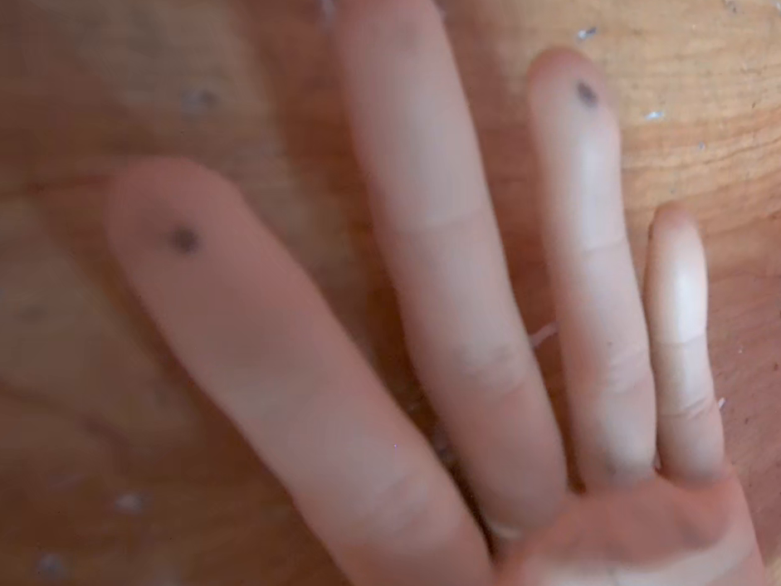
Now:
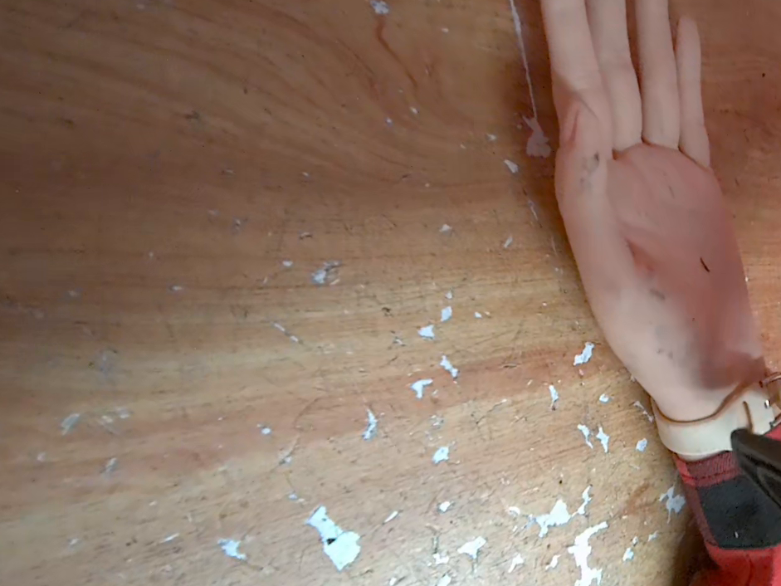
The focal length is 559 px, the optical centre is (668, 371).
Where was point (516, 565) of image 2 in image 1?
out of view
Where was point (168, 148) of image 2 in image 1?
out of view
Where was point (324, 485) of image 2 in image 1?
out of view
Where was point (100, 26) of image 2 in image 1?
out of view
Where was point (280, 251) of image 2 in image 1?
out of view
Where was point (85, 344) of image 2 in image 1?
out of view
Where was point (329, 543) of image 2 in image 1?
out of view
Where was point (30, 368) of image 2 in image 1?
out of view
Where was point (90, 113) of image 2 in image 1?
out of view
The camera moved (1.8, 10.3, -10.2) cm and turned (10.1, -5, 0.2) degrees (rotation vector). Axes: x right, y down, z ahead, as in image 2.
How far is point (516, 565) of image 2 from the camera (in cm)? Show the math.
In image 1: out of view, so can't triangulate
Estimated depth ≈ 21.1 cm
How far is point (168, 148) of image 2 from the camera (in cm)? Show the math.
In image 1: out of view, so can't triangulate
Estimated depth ≈ 13.5 cm
